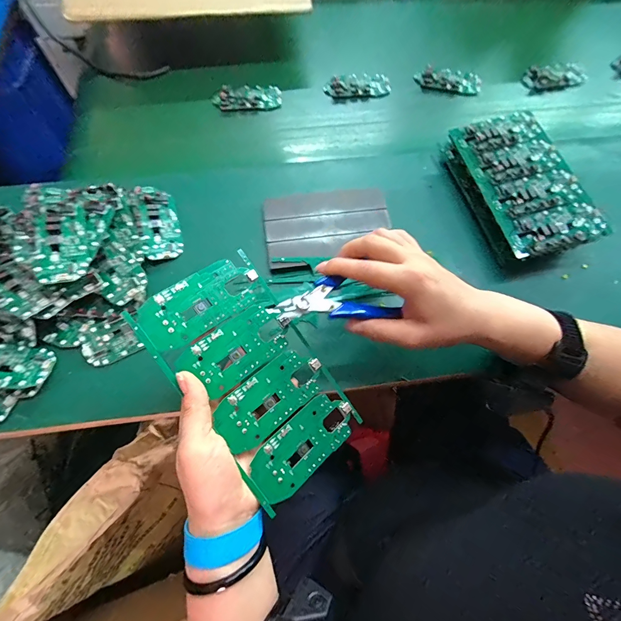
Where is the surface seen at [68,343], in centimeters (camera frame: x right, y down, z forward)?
(-24.7, 3.3, 33.9)

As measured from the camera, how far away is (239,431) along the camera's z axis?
0.26 meters

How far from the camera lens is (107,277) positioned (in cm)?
34.4

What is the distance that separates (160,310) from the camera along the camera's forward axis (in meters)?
0.26

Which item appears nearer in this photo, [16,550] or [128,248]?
[128,248]

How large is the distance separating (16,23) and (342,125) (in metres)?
0.60

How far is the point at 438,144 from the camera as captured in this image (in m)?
0.44

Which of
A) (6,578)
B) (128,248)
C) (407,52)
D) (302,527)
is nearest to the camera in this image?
(128,248)

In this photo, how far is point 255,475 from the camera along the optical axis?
254 mm

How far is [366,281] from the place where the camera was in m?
0.27

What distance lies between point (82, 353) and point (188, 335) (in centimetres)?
15.7

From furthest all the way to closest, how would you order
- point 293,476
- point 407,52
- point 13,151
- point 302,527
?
point 407,52, point 13,151, point 302,527, point 293,476

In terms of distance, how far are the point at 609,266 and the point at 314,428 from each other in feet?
1.55

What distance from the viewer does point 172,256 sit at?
0.38m

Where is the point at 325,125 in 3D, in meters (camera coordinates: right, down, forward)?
(0.021, -0.269, 0.480)

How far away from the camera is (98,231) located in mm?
346

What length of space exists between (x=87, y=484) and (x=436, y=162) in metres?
0.61

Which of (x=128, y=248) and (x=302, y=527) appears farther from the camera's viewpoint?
(x=302, y=527)

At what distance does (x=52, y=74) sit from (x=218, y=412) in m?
0.80

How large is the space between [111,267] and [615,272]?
645mm

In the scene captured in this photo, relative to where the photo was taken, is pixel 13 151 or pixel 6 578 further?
pixel 13 151

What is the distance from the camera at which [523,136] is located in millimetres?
406

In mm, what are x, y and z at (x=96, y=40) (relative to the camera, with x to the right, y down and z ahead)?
(-390, -491, 602)
